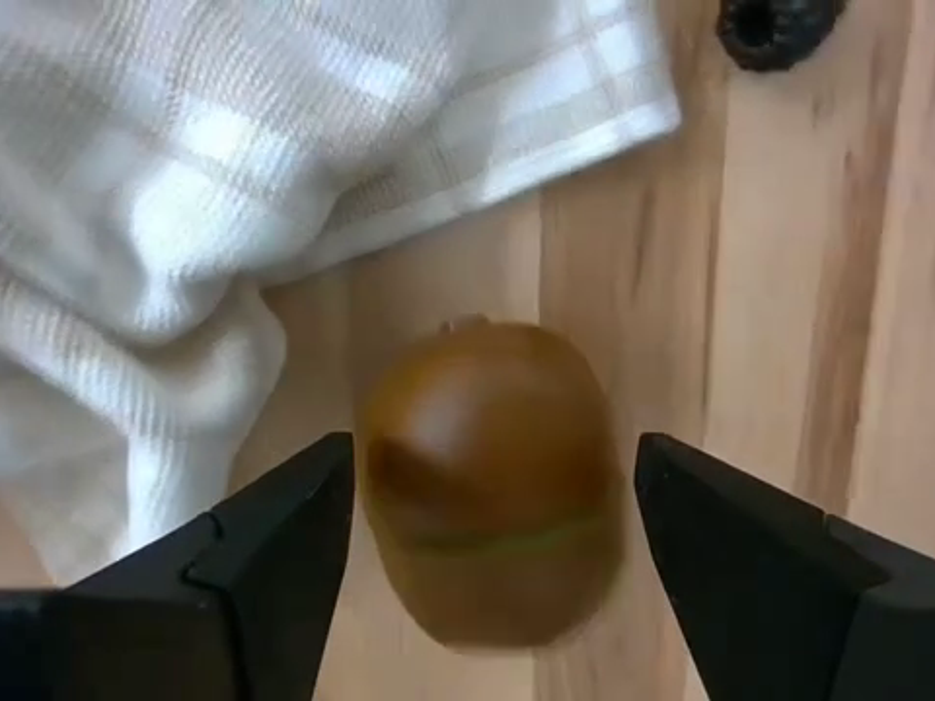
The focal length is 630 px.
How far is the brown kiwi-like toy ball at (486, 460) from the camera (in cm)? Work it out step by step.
Actual size ≈ 6.9 cm
Edges: (460, 319), (522, 649)
Size in pixels = √((522 - 460)² + (649 - 319)²) = 336 px
Distance from the camera = focal length · actual size / size in pixels = 630 · 6.9 / 336 = 12.9 cm
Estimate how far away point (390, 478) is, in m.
0.121
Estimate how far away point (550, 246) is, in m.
0.144
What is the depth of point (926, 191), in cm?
15.5
